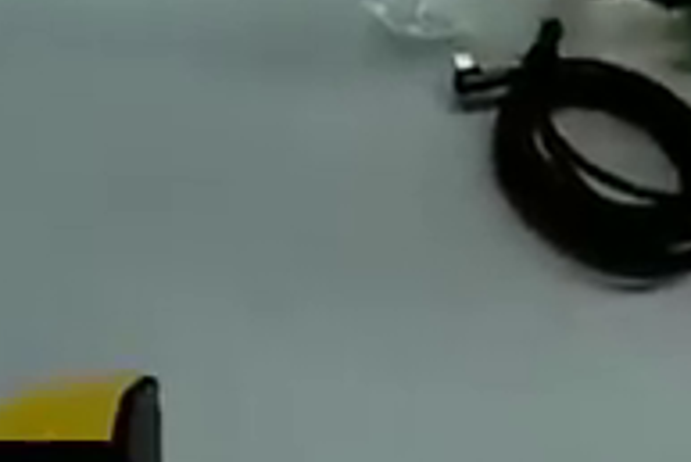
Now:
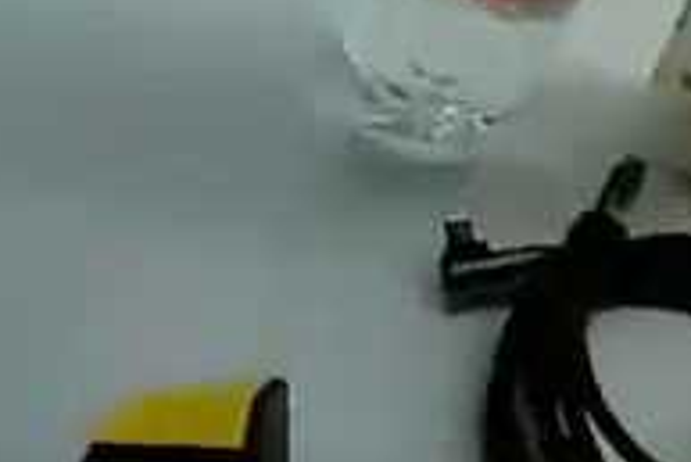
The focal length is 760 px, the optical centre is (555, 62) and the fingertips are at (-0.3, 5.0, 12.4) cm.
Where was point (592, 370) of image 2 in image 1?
[557, 131]
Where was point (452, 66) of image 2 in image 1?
out of view
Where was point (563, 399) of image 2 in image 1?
[544, 143]
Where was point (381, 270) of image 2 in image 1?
[409, 97]
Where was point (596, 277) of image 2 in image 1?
[548, 86]
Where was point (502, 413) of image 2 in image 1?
[507, 159]
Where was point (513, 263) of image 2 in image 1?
[496, 78]
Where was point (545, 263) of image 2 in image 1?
[514, 78]
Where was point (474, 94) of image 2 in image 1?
out of view
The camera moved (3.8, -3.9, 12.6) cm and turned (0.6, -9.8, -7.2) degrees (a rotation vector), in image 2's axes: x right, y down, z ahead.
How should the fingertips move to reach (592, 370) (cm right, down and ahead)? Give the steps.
In image 1: (557, 131)
Lens distortion: too large to triangulate
Depth ≈ 16.3 cm
Right of the camera ≈ 0.8 cm
Down from the camera ≈ 7.0 cm
From the fingertips = (right, down, depth) - fingertips = (0.8, 7.0, 16.3) - (-0.3, 5.0, 12.4) = (1.1, 2.0, 3.9) cm
Would the fingertips close on that exact spot? no
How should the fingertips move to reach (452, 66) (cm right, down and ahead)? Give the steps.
In image 1: out of view, so can't triangulate
Depth ≈ 18.2 cm
Right of the camera = (x - centre x) × depth / focal length = (452 - 555) × 18.2 / 760 = -2.5 cm
Down from the camera = (y - centre y) × depth / focal length = (66 - 62) × 18.2 / 760 = 0.1 cm
From the fingertips = (right, down, depth) - fingertips = (-2.5, 0.1, 18.2) - (-0.3, 5.0, 12.4) = (-2.2, -4.9, 5.8) cm
Would the fingertips close on that exact spot? no
